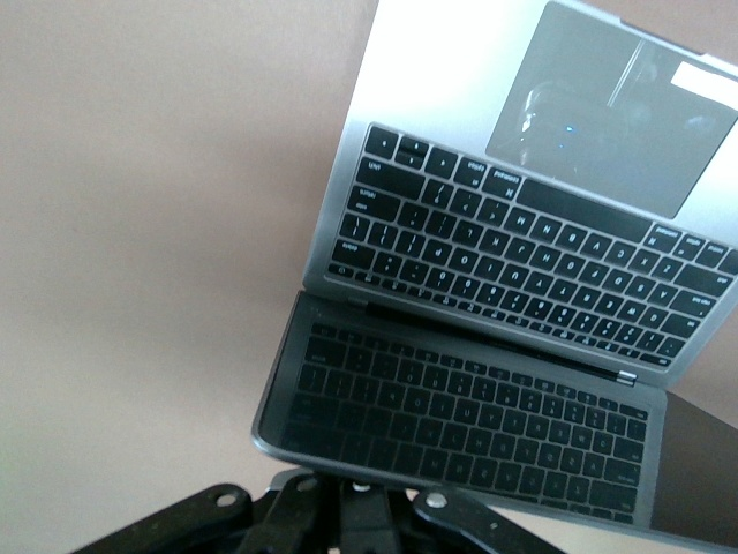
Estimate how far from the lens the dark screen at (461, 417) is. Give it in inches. 10.9 in
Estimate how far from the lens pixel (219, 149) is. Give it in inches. 10.6 in
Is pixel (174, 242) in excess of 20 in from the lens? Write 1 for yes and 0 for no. 0
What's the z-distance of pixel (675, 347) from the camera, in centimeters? 33.4 cm
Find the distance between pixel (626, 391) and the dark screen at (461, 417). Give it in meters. 0.156 m
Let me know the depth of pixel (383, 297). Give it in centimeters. 31.0 cm
